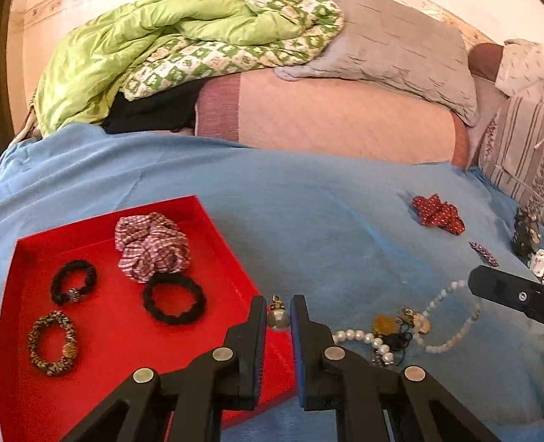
[request] Does the gap between the lens and the pearl pendant @ [277, 318] exceed 0.086 m? Answer yes or no.
[reply] Yes
[request] The blue sheet @ [205, 174] or the green quilt @ [163, 43]: which one is nearer the camera?
[reply] The blue sheet
[request] How far from the pink bolster @ [344, 119] is the blue sheet @ [205, 174]?
[reply] 0.361 m
[request] am i right that the pink checked scrunchie @ [152, 245] is further from camera than the pink bolster @ [344, 119]
Answer yes or no.
[reply] No
[request] Give the 3D distance separating the point at [465, 162] and the green quilt @ [163, 43].
[reply] 0.943 m
[request] Depth comparison between the grey pillow @ [390, 43] and the point at [309, 388]: which is farther?
[reply] The grey pillow @ [390, 43]
[request] How far away does the red tray @ [112, 342] sit from the point where this was shot?
[reply] 0.164 m
